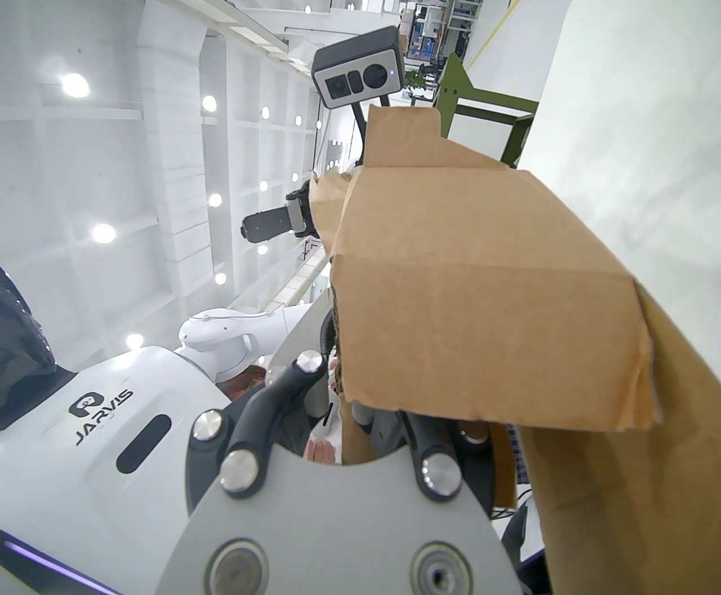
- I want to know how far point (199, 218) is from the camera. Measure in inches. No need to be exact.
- 178 inches
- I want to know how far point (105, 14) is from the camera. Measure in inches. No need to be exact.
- 107 inches
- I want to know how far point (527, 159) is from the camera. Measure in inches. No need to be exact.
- 18 inches
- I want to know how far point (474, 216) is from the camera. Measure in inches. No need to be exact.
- 3 inches
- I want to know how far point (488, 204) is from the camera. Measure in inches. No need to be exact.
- 3 inches
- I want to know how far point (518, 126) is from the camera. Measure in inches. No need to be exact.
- 38 inches
